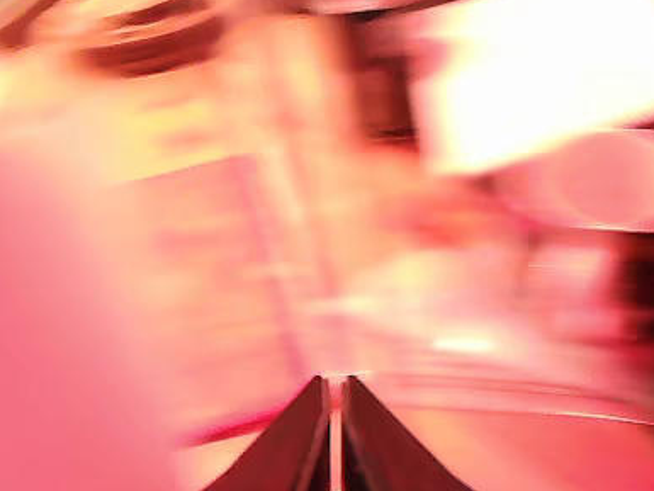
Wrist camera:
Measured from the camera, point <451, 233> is 46.6 cm away.
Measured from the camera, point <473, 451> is 34.6 cm away.
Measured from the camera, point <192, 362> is 40.9 cm away.
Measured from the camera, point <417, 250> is 45.8 cm away.
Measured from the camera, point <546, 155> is 38.3 cm away.
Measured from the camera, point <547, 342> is 38.7 cm away.
